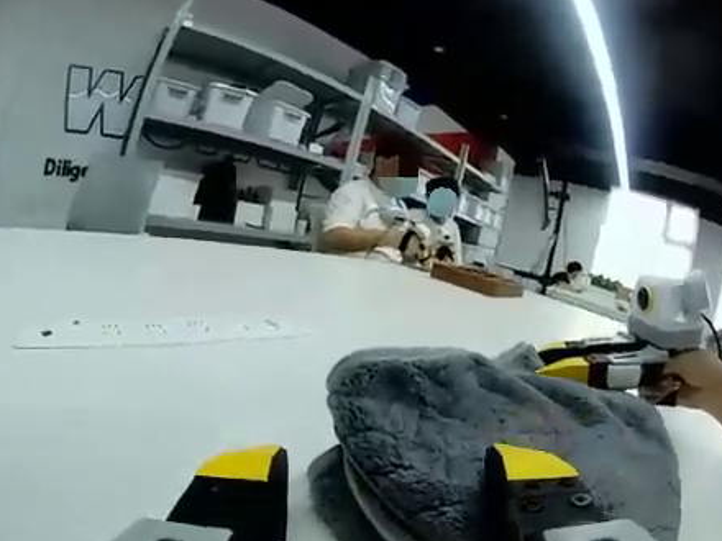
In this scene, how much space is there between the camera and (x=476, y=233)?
186.15 inches

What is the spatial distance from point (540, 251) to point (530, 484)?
5725mm

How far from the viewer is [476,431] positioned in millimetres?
136

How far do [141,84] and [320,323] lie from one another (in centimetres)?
240.3

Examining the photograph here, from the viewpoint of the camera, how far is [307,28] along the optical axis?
8.307 ft

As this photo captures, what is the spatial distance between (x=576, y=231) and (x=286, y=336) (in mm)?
5938

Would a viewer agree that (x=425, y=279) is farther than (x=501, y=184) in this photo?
No

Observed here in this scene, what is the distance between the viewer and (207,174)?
2.132 meters

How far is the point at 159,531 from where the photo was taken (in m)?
0.053

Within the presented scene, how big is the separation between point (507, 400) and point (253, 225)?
7.762ft

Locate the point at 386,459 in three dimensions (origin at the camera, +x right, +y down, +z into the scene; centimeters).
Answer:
(0.8, 6.5, 10.7)

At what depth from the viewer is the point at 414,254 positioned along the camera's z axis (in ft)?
4.483

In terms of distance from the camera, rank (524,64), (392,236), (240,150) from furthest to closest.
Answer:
(524,64) > (240,150) > (392,236)

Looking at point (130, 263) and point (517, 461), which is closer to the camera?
point (517, 461)

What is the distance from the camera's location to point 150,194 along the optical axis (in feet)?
4.310

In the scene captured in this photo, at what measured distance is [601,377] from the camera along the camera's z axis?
8.90 inches

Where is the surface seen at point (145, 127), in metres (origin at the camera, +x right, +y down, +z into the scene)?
(-1.439, -0.976, 1.842)

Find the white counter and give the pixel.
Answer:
(48, 413)
